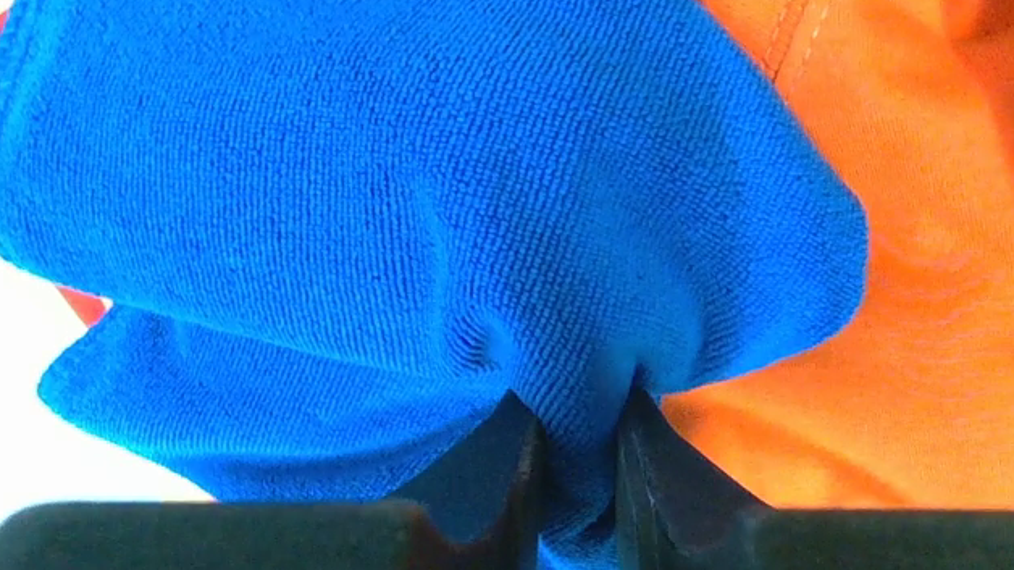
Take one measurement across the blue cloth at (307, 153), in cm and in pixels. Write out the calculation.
True size ≈ 15.0 cm
Edges: (16, 2), (732, 375)
Size in the image = sqrt((732 - 16)^2 + (375 - 2)^2) = 807 px
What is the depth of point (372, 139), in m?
0.112
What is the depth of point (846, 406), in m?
0.133
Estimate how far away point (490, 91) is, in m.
0.108
